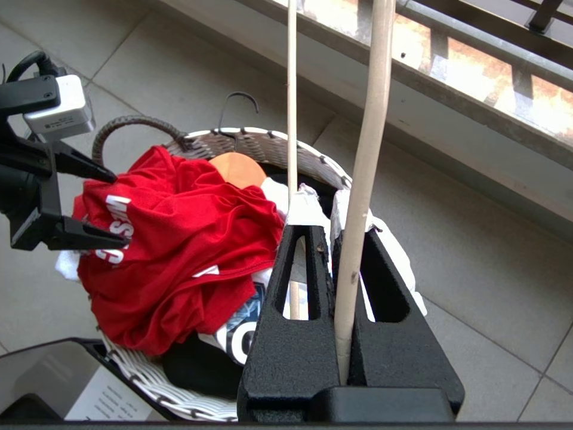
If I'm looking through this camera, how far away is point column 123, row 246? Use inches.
About 14 in.
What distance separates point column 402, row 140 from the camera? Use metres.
About 0.78 m.
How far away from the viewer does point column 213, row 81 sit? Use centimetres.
About 93 cm.
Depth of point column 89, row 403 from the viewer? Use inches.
About 21 in.
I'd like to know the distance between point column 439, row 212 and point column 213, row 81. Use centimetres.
About 60 cm.
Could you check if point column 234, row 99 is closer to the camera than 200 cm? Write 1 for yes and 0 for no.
1
